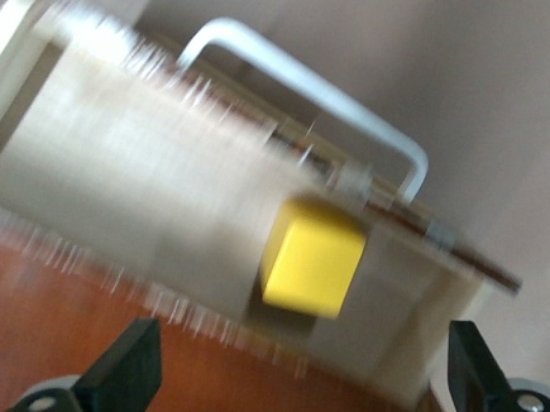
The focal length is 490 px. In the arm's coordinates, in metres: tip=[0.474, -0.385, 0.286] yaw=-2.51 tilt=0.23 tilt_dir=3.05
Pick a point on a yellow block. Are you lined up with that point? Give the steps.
Yellow block: pixel (314, 257)
Going straight down, the gripper lands at: (275, 178)
Offset right in the image ≈ 0.020 m
Offset up in the image ≈ -0.039 m
Image right, in the arm's axes = (cos(yaw), sin(yaw)) = (cos(-2.51), sin(-2.51)) = (-0.807, -0.590)
Image up, in the arm's axes = (-sin(yaw), cos(yaw)) = (0.590, -0.807)
Move = offset right * image right + offset up * image up = 0.020 * (-0.807, -0.590) + (-0.039) * (0.590, -0.807) = (-0.039, 0.020) m
New position = tip + move = (0.474, -0.385) + (-0.039, 0.020) = (0.435, -0.365) m
Distance to move = sqrt((-0.039)^2 + 0.020^2) = 0.044 m
Lined up (within 0.02 m)? 0.044 >= 0.02, so no
